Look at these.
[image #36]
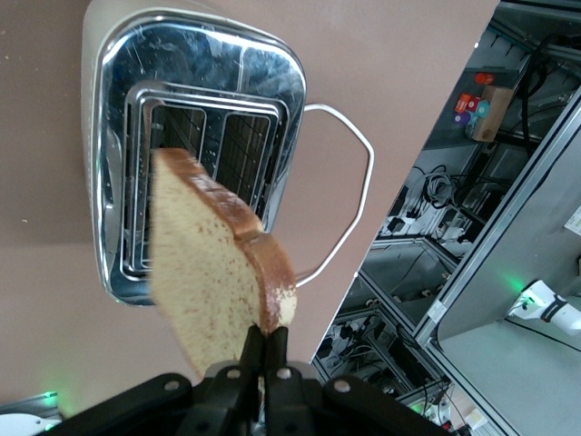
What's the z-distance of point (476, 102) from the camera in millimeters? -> 1696 millimetres
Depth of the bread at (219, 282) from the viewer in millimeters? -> 174 millimetres
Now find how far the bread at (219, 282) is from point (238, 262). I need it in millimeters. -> 21 millimetres
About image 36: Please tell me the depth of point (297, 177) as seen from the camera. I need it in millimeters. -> 567 millimetres
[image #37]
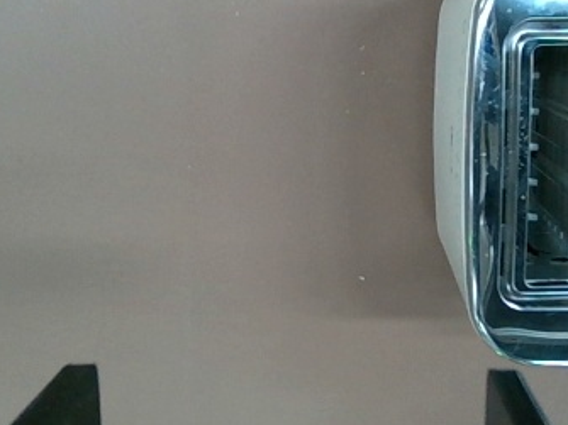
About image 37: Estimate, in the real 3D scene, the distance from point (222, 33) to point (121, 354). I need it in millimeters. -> 301 millimetres
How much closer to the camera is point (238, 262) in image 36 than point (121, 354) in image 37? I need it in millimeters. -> 455 millimetres
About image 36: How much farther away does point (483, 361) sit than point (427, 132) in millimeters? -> 846 millimetres
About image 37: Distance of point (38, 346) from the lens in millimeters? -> 621 millimetres
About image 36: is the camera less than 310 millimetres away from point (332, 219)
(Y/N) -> N
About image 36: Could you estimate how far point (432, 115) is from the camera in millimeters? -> 638 millimetres
